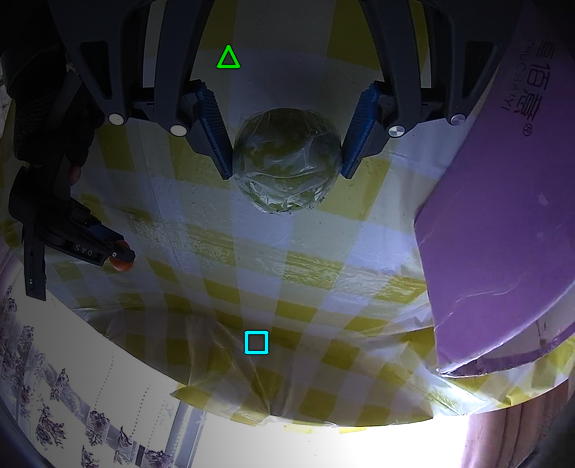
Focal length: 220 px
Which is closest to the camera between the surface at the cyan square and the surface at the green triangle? surface at the green triangle
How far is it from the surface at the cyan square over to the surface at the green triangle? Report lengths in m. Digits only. 0.434
